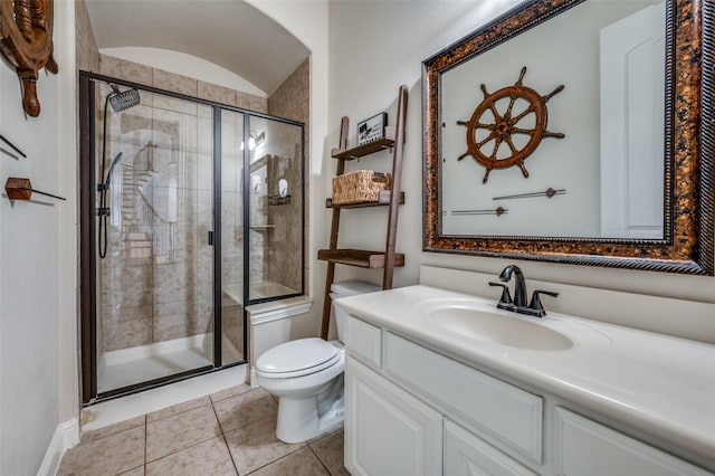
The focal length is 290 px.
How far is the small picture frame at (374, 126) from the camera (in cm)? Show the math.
Edges: (356, 134), (387, 122)
Physical span ≈ 20.0 cm
Span in the image = √((387 - 356)² + (134 - 122)²) = 33 px
Depth = focal length · physical span / span in the image = 290 · 20.0 / 33 = 175.8 cm
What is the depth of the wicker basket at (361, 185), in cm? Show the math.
Edges: (331, 189), (390, 184)
Physical span ≈ 32.9 cm
Span in the image = √((390 - 331)² + (189 - 184)²) = 59 px
Depth = focal length · physical span / span in the image = 290 · 32.9 / 59 = 161.7 cm
